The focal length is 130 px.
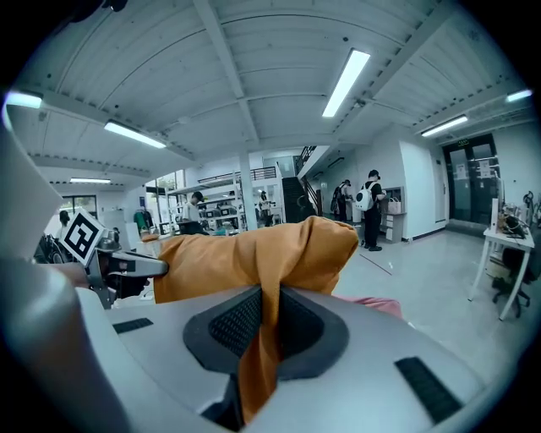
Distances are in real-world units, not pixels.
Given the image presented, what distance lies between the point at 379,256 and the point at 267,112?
344.4 cm

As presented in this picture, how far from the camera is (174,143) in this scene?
2.248 metres

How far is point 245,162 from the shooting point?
3.031 meters

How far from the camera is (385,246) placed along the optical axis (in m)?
2.280

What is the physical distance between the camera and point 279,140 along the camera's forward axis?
290.6cm

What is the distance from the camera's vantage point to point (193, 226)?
1.330 metres

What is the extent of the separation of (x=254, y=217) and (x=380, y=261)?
2.880 metres

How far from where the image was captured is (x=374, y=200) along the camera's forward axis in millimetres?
2137

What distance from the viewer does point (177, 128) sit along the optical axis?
178.9cm

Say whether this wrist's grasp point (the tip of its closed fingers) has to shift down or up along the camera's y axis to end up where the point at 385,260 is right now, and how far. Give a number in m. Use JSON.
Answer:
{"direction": "down", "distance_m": 0.662}

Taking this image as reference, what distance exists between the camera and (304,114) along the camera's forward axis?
2.050m

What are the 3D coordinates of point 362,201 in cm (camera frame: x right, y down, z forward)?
(181.0, -38.1, 222.1)

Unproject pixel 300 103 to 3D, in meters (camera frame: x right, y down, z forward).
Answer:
(0.507, -2.049, 1.739)

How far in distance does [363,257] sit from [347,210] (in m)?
2.532

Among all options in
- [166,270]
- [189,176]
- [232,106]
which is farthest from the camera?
[189,176]

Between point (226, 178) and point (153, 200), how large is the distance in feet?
17.995

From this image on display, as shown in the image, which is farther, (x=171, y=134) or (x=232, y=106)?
(x=171, y=134)

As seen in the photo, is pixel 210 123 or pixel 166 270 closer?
pixel 166 270

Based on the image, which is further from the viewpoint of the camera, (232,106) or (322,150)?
(322,150)

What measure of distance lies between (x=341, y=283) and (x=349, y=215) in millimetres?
3379

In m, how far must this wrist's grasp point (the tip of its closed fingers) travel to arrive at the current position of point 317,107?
2.890

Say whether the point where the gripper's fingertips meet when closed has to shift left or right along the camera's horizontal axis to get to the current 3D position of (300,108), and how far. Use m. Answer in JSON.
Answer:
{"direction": "right", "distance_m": 0.541}

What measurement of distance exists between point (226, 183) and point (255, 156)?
516.3 centimetres

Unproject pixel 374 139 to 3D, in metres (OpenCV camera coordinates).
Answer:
(2.871, -2.289, 2.636)

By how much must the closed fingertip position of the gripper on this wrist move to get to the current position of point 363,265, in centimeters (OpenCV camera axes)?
(159.6, 72.5, 174.1)

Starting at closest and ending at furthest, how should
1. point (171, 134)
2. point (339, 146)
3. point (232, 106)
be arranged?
1. point (232, 106)
2. point (171, 134)
3. point (339, 146)

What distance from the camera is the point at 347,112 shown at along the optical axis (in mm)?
1871
